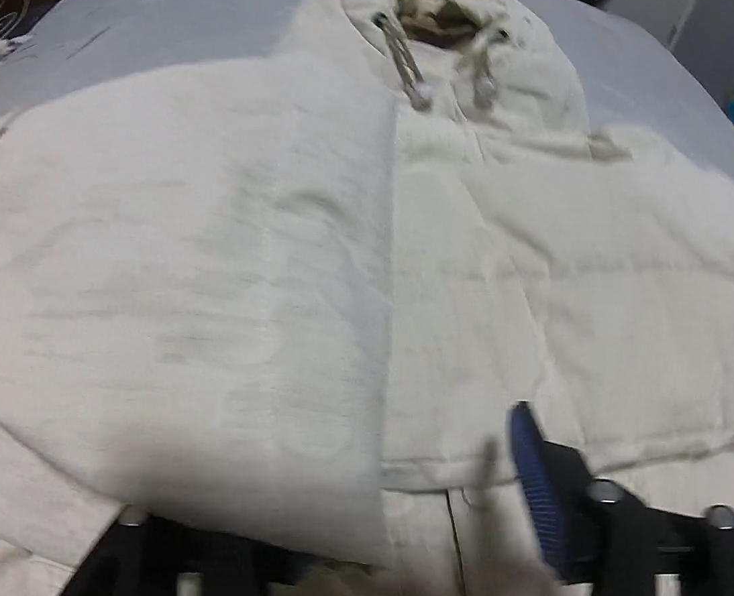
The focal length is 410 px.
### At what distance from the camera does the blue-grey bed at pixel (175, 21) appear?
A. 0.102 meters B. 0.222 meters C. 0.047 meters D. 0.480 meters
D

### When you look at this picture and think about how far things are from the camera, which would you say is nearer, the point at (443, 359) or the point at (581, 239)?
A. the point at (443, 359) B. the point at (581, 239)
A

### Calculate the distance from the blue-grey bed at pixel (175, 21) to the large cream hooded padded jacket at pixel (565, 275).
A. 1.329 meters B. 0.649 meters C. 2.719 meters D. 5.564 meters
B

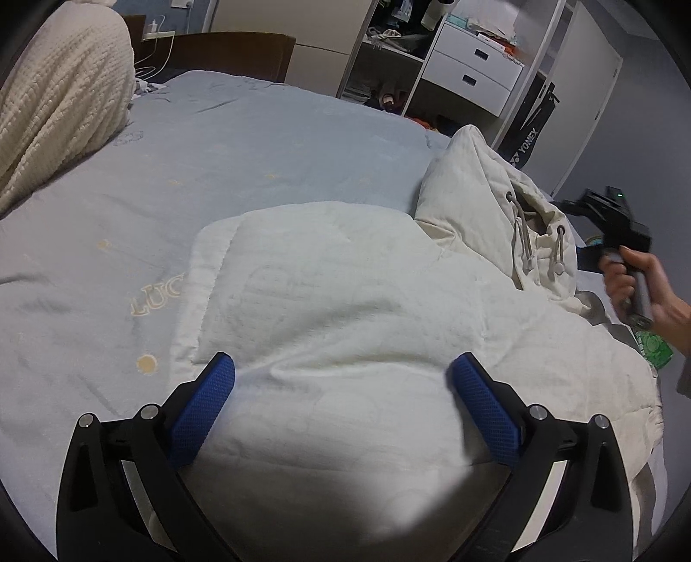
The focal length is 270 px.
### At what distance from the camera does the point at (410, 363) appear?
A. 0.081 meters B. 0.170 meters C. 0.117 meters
C

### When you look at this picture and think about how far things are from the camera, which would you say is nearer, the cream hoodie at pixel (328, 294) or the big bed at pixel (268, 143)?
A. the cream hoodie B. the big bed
A

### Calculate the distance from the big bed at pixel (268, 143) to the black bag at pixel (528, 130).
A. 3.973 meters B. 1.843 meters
B

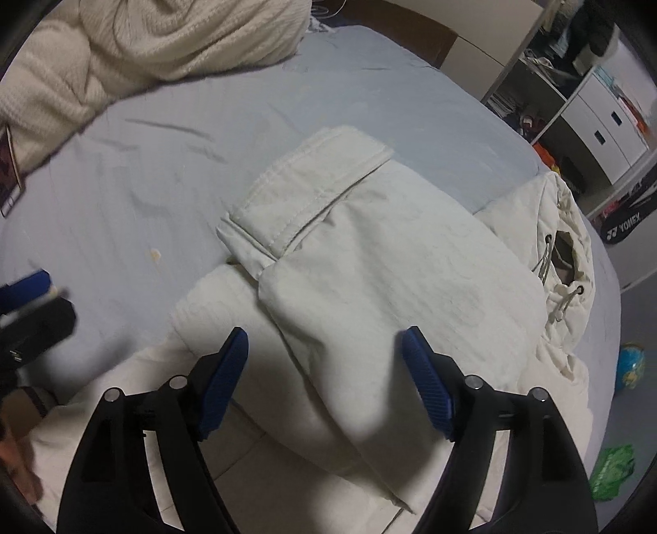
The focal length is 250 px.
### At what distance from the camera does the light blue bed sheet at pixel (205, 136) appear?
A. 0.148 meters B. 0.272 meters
B

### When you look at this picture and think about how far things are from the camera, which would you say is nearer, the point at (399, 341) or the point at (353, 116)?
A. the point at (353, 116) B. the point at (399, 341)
B

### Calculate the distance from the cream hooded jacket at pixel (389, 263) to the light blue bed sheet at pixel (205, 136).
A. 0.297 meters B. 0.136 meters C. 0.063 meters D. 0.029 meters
A

